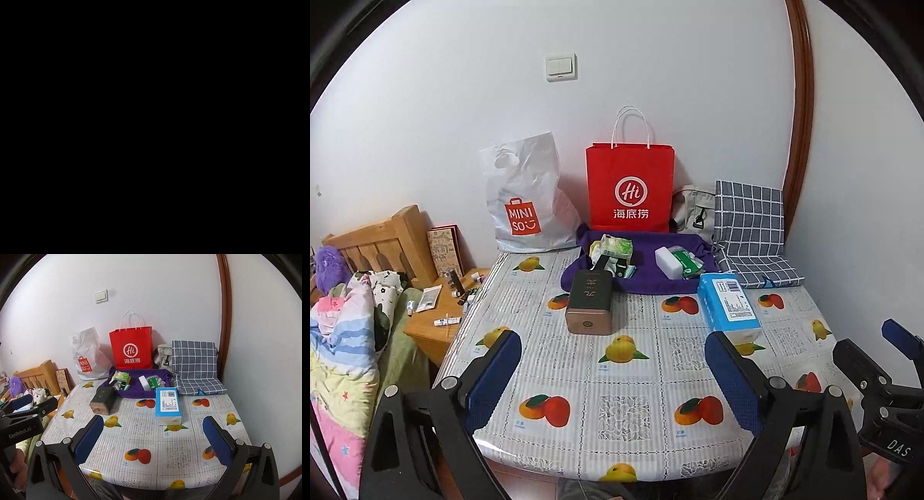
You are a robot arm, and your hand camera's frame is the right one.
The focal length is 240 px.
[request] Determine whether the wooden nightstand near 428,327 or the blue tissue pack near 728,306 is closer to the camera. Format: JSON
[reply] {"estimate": "blue tissue pack"}
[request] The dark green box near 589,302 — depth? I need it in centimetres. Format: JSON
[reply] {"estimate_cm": 42}
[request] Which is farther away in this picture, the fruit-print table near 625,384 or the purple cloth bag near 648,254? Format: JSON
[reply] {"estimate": "purple cloth bag"}
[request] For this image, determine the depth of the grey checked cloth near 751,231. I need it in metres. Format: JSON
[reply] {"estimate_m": 0.60}
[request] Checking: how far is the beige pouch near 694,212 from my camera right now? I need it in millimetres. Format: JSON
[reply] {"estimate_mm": 653}
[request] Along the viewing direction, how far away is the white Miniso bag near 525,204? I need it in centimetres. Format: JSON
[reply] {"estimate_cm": 53}
